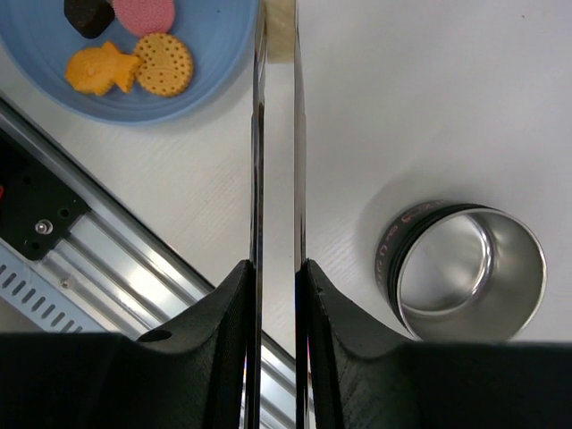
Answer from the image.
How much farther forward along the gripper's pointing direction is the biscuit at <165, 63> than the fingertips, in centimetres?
18.6 centimetres.
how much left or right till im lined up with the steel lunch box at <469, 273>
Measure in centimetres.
17.3 centimetres to the right.
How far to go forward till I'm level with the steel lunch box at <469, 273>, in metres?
0.085 metres.
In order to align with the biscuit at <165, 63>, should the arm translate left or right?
Left.
